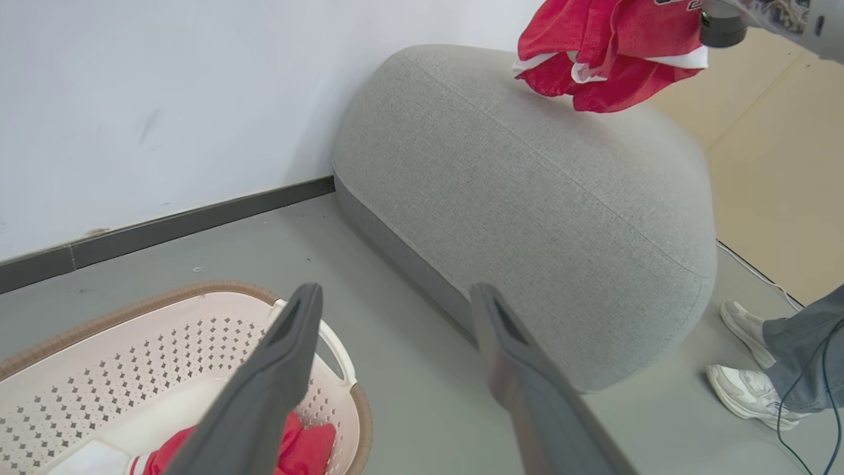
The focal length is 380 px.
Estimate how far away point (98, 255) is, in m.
0.482
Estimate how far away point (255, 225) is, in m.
0.650
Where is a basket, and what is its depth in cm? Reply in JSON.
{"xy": [67, 375], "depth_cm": 29.3}
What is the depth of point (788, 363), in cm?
84.6
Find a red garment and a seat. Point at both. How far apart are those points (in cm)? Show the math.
Red garment: pixel (608, 37), depth ≈ 40.2 cm
Seat: pixel (527, 183), depth ≈ 46.4 cm
Gap across the image ≈ 16.8 cm
Depth gap = 46.4 − 40.2 = 6.2 cm
Straight-line distance = √(gap across the image² + depth gap²) = √(16.8² + 6.2²) = 17.9 cm
